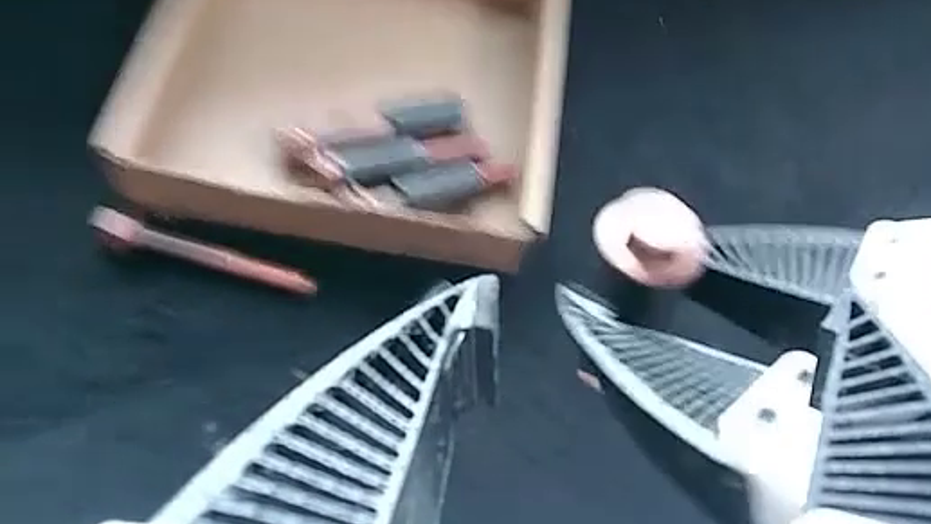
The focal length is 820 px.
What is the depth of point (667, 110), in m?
0.418
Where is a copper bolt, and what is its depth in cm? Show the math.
Position in the image: (121, 231)
Edge pixels: (90, 222), (307, 295)
Size in the image = sqrt((307 - 90)^2 + (295 - 222)^2) = 229 px
Real size ≈ 8.6 cm
Distance from the camera = focal length * real size / size in the image = 820 * 8.6 / 229 = 30.8 cm
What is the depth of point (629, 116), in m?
0.410
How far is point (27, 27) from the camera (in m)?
0.351
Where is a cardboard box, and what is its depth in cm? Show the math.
Position in the image: (301, 6)
Edge pixels: (139, 33), (557, 121)
Size in the image = sqrt((557 - 139)^2 + (121 - 33)^2) = 427 px
Real size ≈ 18.8 cm
Distance from the camera = focal length * real size / size in the image = 820 * 18.8 / 427 = 36.1 cm
